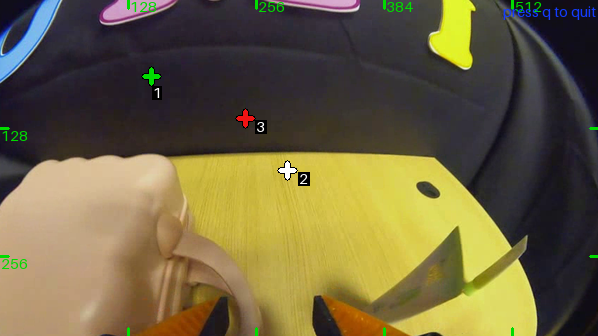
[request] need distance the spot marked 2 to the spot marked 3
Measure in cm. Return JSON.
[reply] {"estimate_cm": 13.6}
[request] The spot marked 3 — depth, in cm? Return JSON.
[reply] {"estimate_cm": 36.8}
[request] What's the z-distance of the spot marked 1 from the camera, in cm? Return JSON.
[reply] {"estimate_cm": 25.9}
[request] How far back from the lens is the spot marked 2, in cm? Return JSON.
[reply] {"estimate_cm": 42.6}
